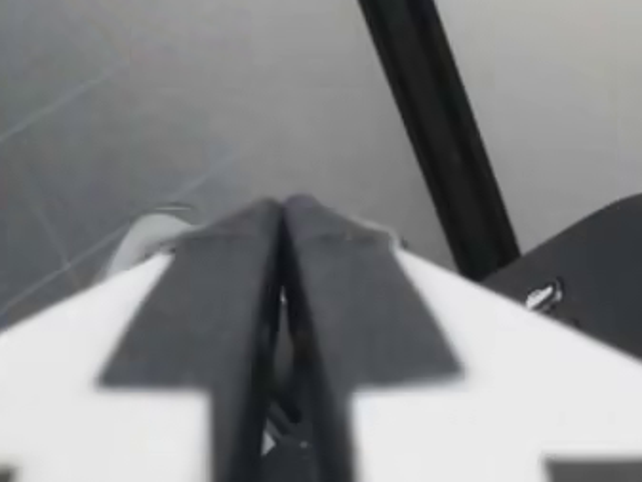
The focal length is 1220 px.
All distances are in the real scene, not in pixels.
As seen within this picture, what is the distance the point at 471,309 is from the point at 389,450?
2.2cm

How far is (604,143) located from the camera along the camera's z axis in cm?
51.2

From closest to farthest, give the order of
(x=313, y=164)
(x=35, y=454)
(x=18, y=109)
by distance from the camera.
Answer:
1. (x=35, y=454)
2. (x=18, y=109)
3. (x=313, y=164)

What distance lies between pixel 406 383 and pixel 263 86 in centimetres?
35.0

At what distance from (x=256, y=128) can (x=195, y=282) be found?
32.8 centimetres

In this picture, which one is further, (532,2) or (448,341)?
(532,2)

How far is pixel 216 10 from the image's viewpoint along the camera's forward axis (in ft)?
1.302

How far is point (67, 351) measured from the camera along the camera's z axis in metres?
0.075

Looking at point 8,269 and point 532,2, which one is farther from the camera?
point 532,2

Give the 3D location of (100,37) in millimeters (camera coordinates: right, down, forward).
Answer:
(-68, -63, 373)

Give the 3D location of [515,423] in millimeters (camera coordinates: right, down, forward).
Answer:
(10, 10, 66)

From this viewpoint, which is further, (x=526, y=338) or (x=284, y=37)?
(x=284, y=37)

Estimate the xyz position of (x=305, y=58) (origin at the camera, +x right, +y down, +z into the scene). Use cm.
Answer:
(-0.5, -6.4, 42.3)

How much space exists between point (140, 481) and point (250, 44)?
0.356 m

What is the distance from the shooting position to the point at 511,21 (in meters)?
0.466

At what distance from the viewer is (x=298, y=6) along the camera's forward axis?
1.367 feet

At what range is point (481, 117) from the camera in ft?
1.535

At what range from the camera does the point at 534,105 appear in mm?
483

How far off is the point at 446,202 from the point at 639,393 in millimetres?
400

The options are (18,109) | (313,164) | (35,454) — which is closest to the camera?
(35,454)

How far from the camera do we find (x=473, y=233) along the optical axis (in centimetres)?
47.3

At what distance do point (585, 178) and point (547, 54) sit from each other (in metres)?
0.060

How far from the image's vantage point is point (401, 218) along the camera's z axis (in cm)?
46.4
